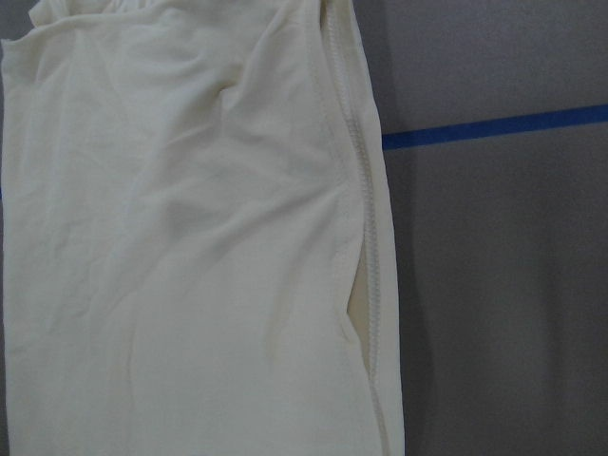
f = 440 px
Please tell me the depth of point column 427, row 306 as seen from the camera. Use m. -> 0.269 metres
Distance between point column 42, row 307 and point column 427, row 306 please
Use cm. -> 28.1 centimetres
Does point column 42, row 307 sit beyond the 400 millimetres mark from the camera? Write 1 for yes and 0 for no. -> 0
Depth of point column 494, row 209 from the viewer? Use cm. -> 26.2 centimetres
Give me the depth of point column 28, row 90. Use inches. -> 14.1 inches
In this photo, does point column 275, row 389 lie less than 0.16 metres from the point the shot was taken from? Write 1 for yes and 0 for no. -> 0
